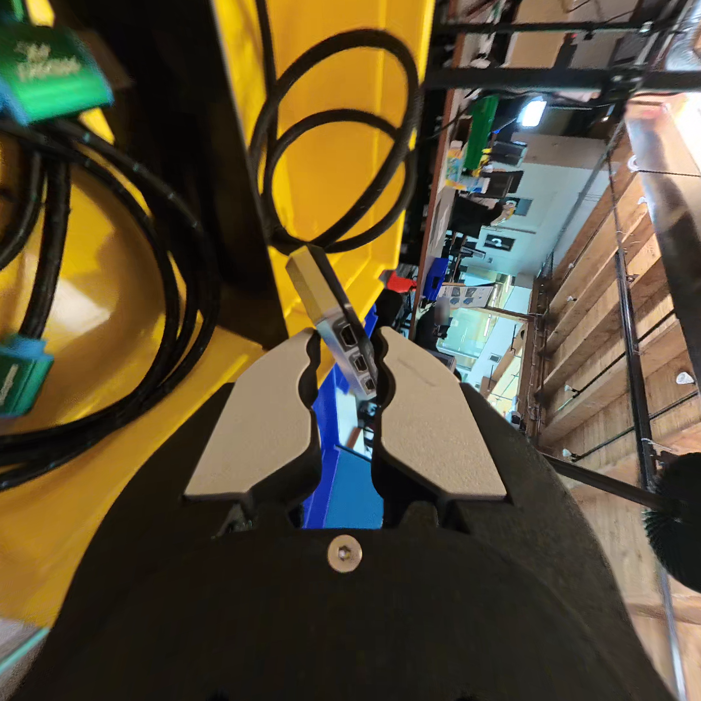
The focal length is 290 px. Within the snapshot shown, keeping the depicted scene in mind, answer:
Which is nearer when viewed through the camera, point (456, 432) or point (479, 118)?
point (456, 432)

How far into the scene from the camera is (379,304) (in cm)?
217.1

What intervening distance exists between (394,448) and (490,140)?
13.555 ft

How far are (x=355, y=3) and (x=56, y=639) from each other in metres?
0.264

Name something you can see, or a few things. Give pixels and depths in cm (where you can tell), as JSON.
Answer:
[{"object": "black divider", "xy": [212, 189], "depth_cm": 13.1}, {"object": "silver hub", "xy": [333, 322], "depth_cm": 11.6}, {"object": "blue bin", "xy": [353, 489], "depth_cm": 46.0}, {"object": "thin black cable", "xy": [395, 160]}, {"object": "yellow bin", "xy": [341, 171], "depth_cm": 22.7}]

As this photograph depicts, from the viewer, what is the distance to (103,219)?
5.52 inches

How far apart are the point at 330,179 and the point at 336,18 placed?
0.086 m

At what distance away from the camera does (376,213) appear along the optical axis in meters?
0.237

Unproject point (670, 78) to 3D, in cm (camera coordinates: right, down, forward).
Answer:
(37.3, -31.7, 34.3)

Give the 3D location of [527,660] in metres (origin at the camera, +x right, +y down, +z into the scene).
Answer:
(0.024, 0.041, 0.039)

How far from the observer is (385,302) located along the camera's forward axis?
2167mm

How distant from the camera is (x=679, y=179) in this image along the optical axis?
3.208 metres

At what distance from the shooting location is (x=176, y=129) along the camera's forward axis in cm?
11.8

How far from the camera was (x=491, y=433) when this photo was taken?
7.7cm

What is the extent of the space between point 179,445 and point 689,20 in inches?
285.57

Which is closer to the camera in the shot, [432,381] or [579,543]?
[579,543]

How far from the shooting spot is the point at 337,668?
3.9 centimetres
